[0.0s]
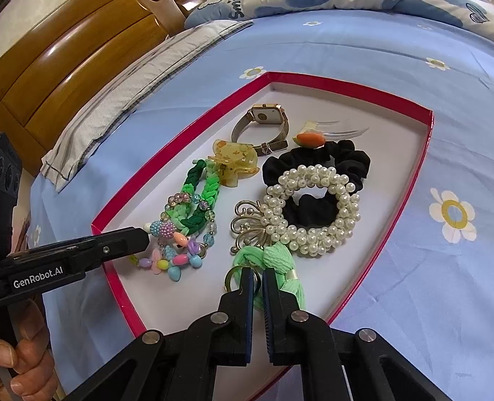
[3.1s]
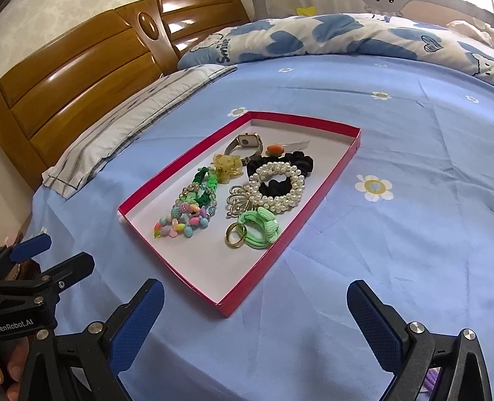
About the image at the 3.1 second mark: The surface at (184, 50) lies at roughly 101 cm from the camera.
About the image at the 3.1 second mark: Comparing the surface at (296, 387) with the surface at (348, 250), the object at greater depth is the surface at (348, 250).
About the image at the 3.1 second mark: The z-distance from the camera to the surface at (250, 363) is 13 cm.
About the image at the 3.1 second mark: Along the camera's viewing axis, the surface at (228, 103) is 52 cm out.
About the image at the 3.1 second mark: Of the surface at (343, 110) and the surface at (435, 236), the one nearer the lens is the surface at (435, 236).
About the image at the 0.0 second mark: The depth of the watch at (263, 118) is 22 cm.
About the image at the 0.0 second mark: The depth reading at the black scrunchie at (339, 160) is 15 cm.
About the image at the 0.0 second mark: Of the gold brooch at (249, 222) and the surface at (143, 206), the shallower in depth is the gold brooch at (249, 222).
